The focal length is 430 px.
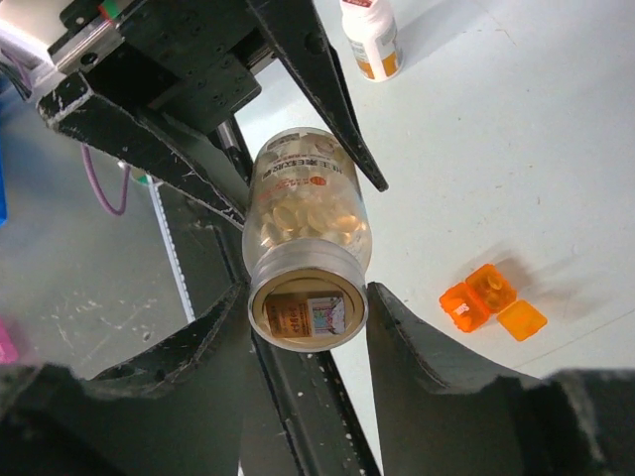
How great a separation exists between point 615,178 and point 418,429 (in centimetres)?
41.1

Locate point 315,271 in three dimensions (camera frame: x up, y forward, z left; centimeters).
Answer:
(-1.0, 12.8, 0.1)

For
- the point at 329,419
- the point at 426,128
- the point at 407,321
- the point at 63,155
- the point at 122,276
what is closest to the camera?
the point at 407,321

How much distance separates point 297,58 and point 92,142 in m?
0.080

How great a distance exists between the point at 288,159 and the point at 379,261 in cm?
27.9

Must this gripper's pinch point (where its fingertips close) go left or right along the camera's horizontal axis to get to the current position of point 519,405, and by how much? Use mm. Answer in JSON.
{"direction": "right", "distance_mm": 23}

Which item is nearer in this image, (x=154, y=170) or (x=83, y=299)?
(x=154, y=170)

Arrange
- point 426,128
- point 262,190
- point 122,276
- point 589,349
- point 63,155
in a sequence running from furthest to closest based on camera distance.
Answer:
point 63,155 → point 122,276 → point 426,128 → point 589,349 → point 262,190

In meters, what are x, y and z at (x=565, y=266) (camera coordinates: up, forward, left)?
(-0.025, 0.380, -0.220)

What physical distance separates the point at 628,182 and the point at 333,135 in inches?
13.04

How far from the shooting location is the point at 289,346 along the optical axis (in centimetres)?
14.2

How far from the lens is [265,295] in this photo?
13.4 cm

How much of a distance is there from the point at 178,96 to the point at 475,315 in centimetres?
30.4

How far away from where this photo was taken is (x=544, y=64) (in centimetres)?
42.8

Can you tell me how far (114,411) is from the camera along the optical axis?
4.5 centimetres

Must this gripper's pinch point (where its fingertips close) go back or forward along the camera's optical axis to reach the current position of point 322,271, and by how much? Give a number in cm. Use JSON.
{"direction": "back", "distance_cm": 2.1}

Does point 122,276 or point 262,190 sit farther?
point 122,276

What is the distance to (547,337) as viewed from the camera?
0.371m

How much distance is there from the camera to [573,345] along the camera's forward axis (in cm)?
36.3

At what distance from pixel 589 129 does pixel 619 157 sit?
3.7 centimetres

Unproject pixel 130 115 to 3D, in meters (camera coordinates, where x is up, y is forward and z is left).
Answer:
(0.043, 0.149, 0.066)

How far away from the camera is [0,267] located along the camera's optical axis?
61.6cm

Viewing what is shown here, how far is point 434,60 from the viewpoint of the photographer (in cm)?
46.9

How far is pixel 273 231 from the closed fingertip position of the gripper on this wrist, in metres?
0.024

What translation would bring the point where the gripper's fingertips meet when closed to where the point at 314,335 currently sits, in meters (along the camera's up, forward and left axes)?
(-0.014, -0.010, -0.001)

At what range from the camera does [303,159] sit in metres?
0.172

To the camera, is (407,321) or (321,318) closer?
(407,321)
